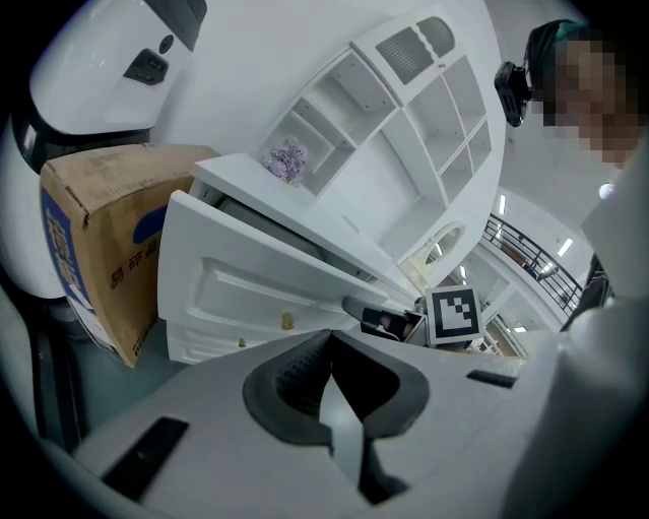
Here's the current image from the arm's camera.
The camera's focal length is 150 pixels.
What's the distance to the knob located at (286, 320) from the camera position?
0.227 m.

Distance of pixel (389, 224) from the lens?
1.059 m.

